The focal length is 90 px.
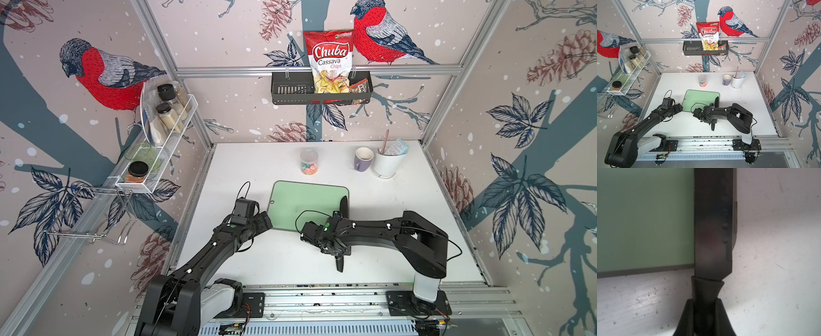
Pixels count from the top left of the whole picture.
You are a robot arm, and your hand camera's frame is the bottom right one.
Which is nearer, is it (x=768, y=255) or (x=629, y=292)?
(x=629, y=292)

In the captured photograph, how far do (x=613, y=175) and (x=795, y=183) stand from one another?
0.640ft

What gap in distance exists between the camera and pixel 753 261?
12.0 cm

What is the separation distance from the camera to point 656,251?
0.083m

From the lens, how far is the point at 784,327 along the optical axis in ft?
0.488

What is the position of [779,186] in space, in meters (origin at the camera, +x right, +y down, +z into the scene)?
(0.085, -0.074, 0.121)

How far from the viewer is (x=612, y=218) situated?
70 mm

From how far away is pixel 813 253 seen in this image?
151 millimetres

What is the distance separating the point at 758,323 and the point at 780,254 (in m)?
0.091

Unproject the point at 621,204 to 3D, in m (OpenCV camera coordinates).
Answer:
(-0.071, -0.036, 0.071)

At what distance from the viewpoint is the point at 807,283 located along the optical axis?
15.4cm

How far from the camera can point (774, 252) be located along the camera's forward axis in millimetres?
129

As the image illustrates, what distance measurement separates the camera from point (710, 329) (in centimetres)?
7.7

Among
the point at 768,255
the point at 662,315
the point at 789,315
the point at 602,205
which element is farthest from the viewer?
the point at 789,315

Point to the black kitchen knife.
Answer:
[711,229]

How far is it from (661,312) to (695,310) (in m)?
0.042

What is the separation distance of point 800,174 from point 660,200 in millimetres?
173
